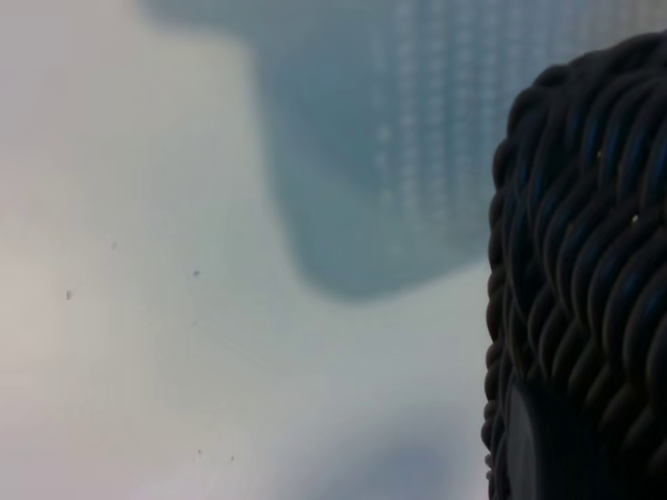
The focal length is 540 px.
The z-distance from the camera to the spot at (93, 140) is 0.181 m.
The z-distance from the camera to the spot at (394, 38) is 0.212 m.
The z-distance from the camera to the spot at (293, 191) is 0.223 m.
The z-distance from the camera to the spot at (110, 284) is 0.206 m.
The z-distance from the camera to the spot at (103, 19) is 0.167 m.
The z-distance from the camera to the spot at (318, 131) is 0.215 m.
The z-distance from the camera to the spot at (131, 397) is 0.231 m.
